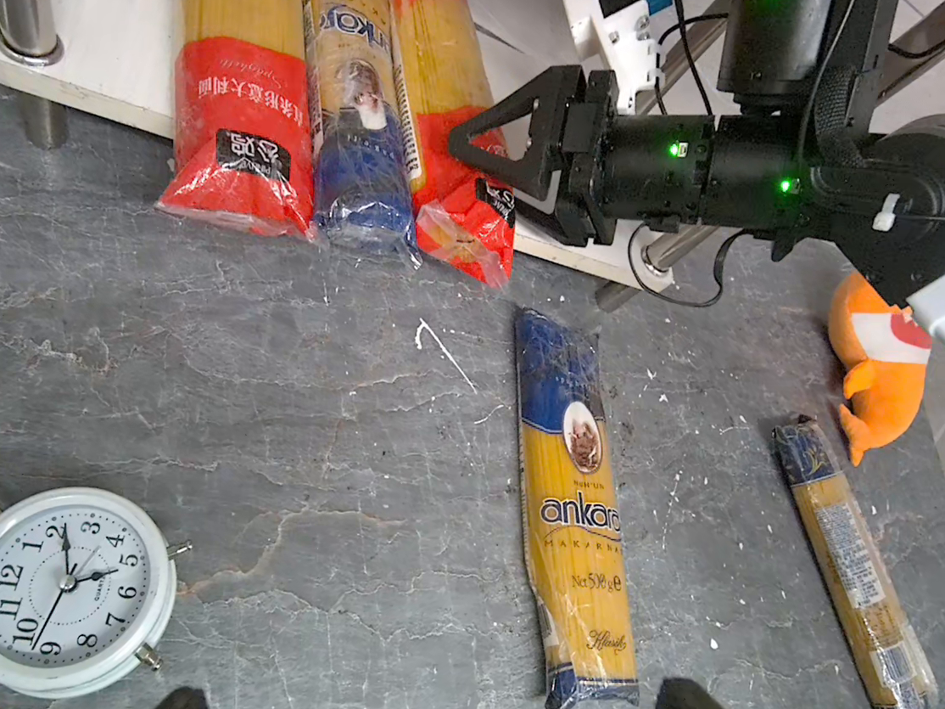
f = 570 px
Taking its longest dimension, the pasta pack @ x=569, y=497 measures about 0.267 meters.
Depth-wise, of the orange plush shark and the pasta pack @ x=569, y=497, the nearer is the pasta pack.
Measured from the camera, the white clock is 0.256 meters away.
